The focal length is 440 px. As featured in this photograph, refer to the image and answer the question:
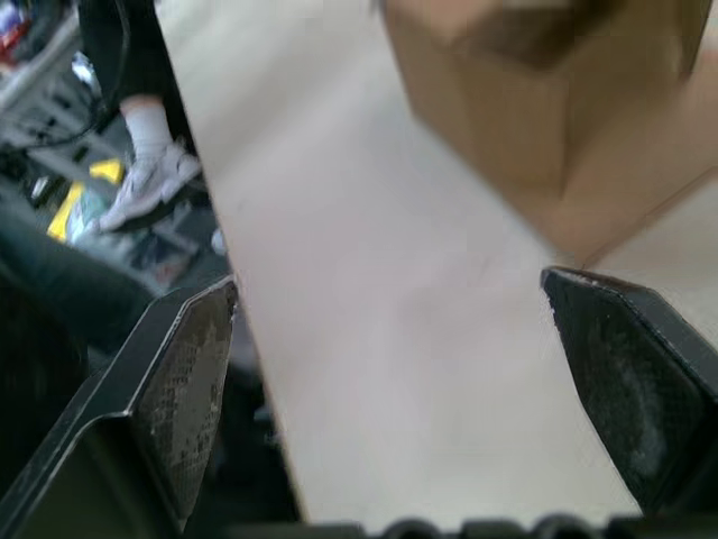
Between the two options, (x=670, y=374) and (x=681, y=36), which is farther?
(x=681, y=36)

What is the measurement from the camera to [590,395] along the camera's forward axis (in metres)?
0.082

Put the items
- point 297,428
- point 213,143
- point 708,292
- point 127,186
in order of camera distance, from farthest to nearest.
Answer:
point 127,186 > point 213,143 > point 297,428 > point 708,292

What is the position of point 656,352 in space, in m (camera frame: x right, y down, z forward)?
(0.045, 0.013, 0.065)

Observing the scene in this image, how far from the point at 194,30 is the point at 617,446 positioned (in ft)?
1.836

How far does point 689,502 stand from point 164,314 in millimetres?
83

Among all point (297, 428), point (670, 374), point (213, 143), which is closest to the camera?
point (670, 374)

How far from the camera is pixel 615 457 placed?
0.075 metres

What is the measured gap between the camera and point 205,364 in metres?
0.079

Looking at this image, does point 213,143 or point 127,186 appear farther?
point 127,186

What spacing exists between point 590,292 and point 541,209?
112 millimetres

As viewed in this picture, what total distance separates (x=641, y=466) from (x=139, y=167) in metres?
1.053

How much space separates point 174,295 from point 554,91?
13.3cm

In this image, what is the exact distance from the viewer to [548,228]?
180 mm

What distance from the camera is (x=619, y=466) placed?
7.3 cm

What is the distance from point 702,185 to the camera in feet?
0.525

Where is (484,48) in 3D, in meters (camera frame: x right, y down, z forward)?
(0.045, -0.078, 0.158)

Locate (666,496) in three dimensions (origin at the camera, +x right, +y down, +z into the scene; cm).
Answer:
(4.5, 3.4, 6.4)

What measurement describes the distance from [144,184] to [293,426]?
905 mm

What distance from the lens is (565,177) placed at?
184 millimetres

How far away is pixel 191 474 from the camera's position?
7.1 cm

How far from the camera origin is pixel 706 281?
0.145 m

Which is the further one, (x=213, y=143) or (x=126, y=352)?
(x=213, y=143)
